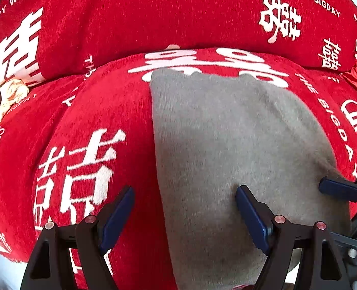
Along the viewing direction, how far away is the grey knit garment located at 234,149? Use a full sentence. The distance between the lens and the grey knit garment located at 234,149 is 136 mm.
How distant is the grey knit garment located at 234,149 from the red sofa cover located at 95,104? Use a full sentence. The Euclidean distance from the red sofa cover located at 95,104 to the grey knit garment located at 234,149 measures 251 mm.
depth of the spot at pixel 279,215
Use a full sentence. Measured from the camera, the spot at pixel 279,215 is 68 mm away.
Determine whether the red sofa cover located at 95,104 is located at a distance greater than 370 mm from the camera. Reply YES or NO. NO.
